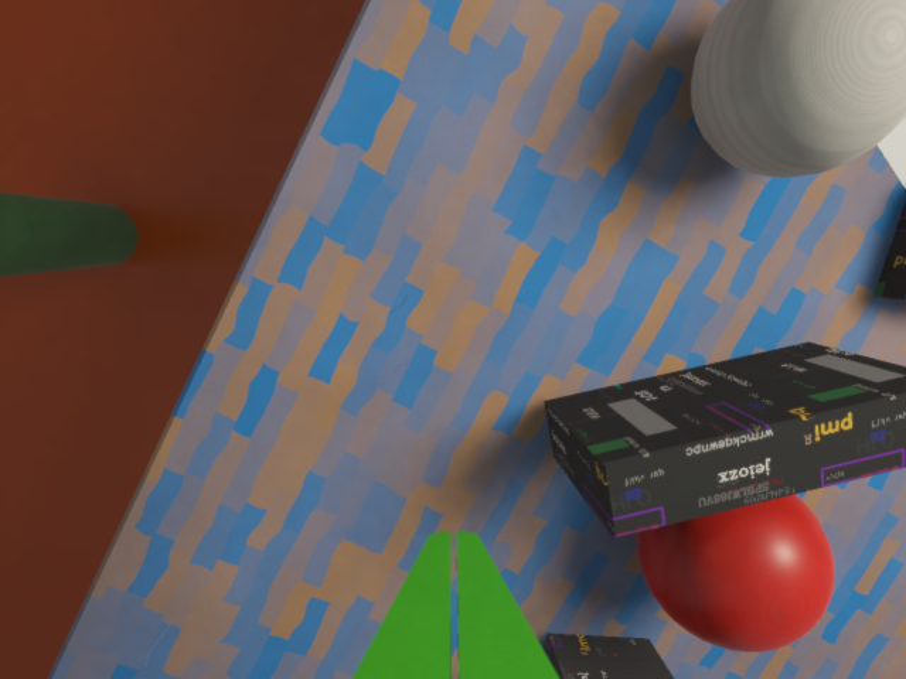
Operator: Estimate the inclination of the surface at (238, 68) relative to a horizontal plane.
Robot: around 0°
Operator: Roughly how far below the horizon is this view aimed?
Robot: around 78°
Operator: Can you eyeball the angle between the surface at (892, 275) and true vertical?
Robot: around 0°
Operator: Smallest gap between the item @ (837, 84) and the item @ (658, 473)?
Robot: around 7.0 cm
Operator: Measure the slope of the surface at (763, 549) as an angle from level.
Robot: around 36°
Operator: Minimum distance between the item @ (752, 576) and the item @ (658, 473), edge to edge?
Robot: around 0.6 cm
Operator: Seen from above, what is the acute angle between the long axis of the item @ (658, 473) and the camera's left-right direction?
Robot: around 11°
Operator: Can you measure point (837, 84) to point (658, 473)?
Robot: around 12.0 cm
